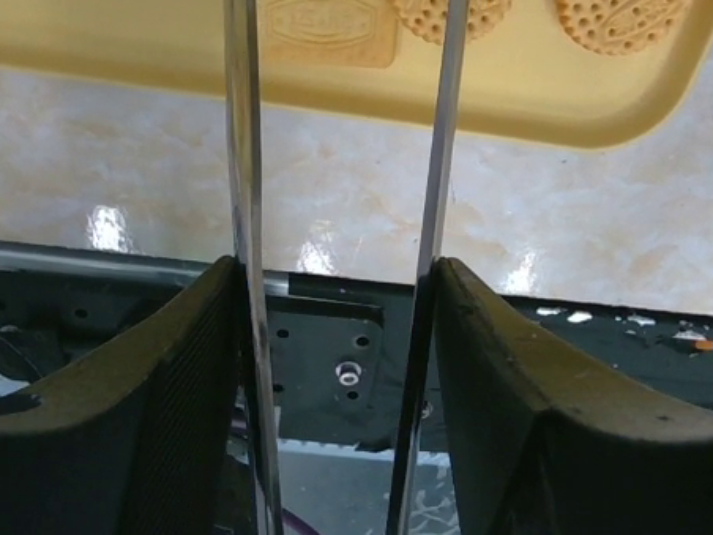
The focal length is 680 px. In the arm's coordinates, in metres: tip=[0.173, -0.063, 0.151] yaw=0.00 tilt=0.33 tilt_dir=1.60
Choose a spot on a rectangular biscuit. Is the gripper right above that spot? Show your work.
Rectangular biscuit: pixel (324, 18)
Going straight down, the gripper lands at: (341, 61)
Gap right in the image ≈ -0.007 m
Gap up in the image ≈ 0.018 m
Image right, in the arm's axes = (cos(yaw), sin(yaw)) = (cos(0.00), sin(0.00)) = (1.000, 0.000)
Image up, in the arm's axes = (-sin(yaw), cos(yaw)) = (0.000, 1.000)
Move = gap right * image right + gap up * image up = -0.007 * (1.000, 0.000) + 0.018 * (0.000, 1.000) = (-0.007, 0.018) m
Goal = tip + move = (0.173, -0.063) + (-0.007, 0.018) = (0.166, -0.045) m
Length of the move = sqrt((-0.007)^2 + 0.018^2) = 0.019 m
Lined up (within 0.02 m)? 0.019 < 0.02, so yes
